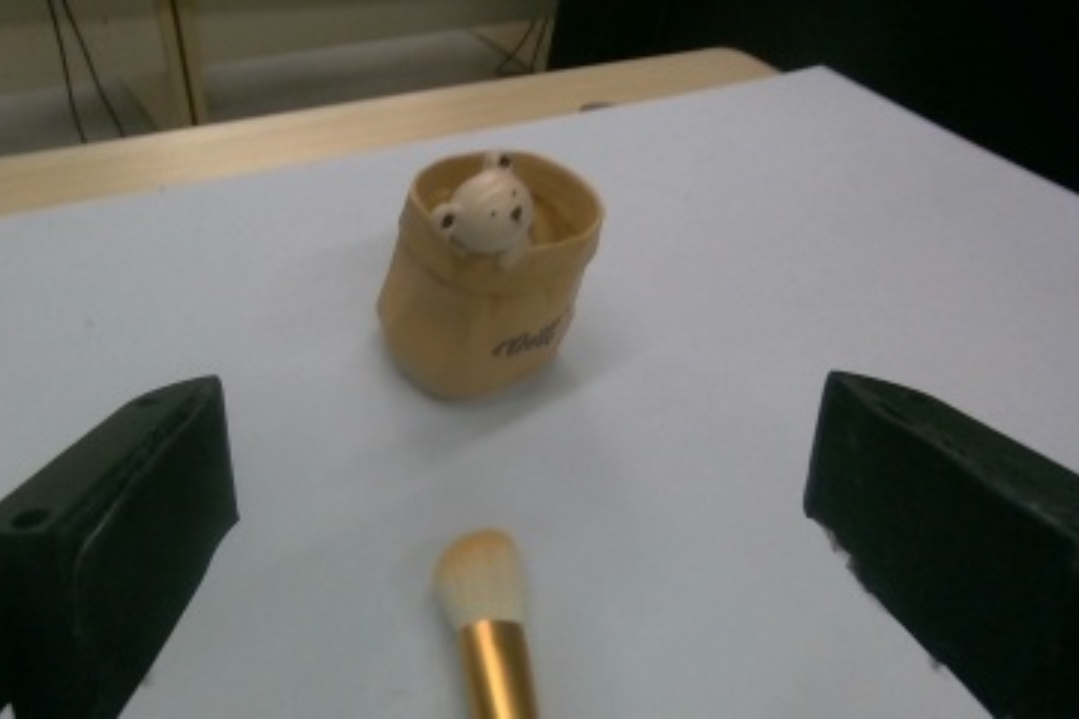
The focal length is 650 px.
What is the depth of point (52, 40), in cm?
117.7
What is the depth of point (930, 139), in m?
0.532
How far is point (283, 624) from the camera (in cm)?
20.3
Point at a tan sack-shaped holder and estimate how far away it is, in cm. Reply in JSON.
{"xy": [475, 313], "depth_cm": 24.1}
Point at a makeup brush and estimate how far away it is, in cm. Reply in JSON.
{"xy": [481, 585], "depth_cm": 20.1}
